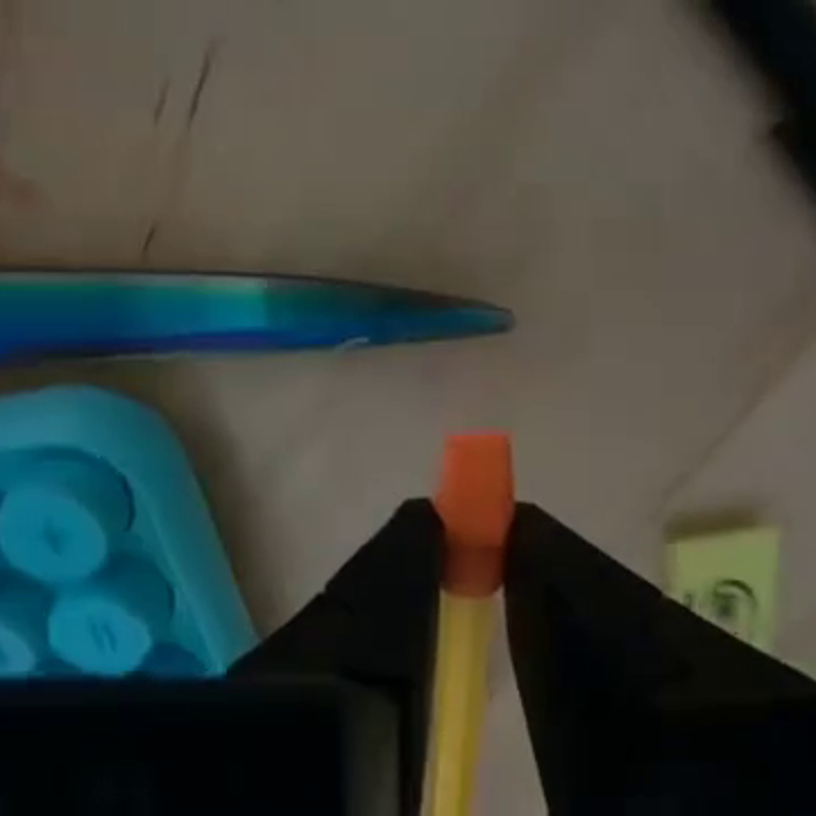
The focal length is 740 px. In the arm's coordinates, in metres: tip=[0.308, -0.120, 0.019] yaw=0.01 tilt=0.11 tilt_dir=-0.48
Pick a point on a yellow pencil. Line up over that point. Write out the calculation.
Yellow pencil: at (461, 613)
Where the gripper would land: (480, 542)
Offset right in the image ≈ -0.004 m
Offset up in the image ≈ -0.007 m
Image right, in the arm's axes = (cos(yaw), sin(yaw)) = (cos(0.01), sin(0.01)) = (1.000, 0.010)
Image up, in the arm's axes = (-sin(yaw), cos(yaw)) = (-0.010, 1.000)
Move = offset right * image right + offset up * image up = -0.004 * (1.000, 0.010) + (-0.007) * (-0.010, 1.000) = (-0.004, -0.007) m
Goal = tip + move = (0.308, -0.120) + (-0.004, -0.007) = (0.304, -0.127) m
Distance to move = sqrt((-0.004)^2 + (-0.007)^2) = 0.008 m
Lined up before the move (within 0.02 m)? 0.008 < 0.02, so yes
